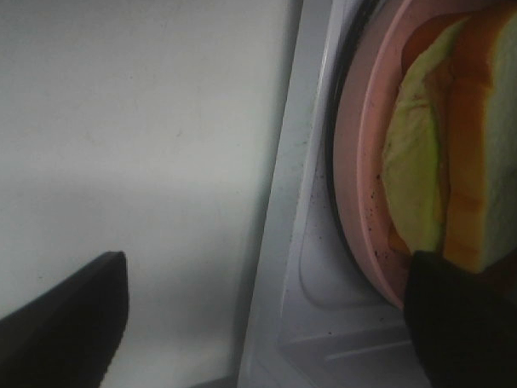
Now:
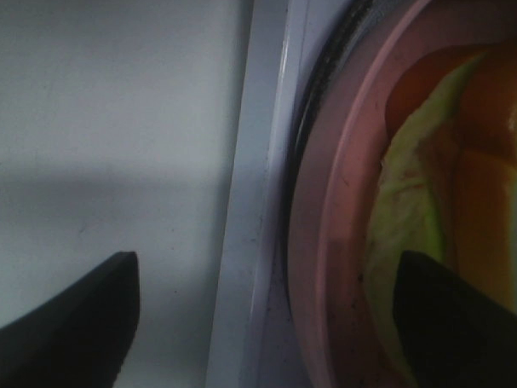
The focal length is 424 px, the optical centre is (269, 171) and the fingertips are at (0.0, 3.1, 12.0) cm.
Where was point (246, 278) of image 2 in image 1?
[297, 170]
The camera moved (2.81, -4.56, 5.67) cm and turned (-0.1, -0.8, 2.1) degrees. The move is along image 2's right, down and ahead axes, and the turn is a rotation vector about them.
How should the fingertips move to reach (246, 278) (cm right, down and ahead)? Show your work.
In image 1: (297, 170)
Lens distortion: small
With the camera's turn undone = (297, 170) rotated by (0.1, 0.8, -2.1) degrees = (303, 168)
Disparity in y = 168 − 278 = -110 px
Pixels from centre = 168 − 171 = -3 px
Depth = (focal length × move down − pixels from centre × move ahead) ÷ disparity = (424 × (-4.56) − (-3) × 5.67) ÷ (-110) = (-1933.44 − (-17.01)) ÷ (-110) = -1916.43 ÷ (-110) = 17.4 cm
Right of the camera = (x − centre x) × depth ÷ focal length = (246 − 269) × 17.4 ÷ 424 = -0.9 cm
Down from the camera = (y − centre y) × depth ÷ focal length = (278 − 171) × 17.4 ÷ 424 = 4.4 cm
Offset = (right, down, depth) − fingertips = (-0.9, 4.4, 17.4) − (0.0, 3.1, 12.0) = (-0.9, 1.3, 5.4) cm
Between the fingers? no
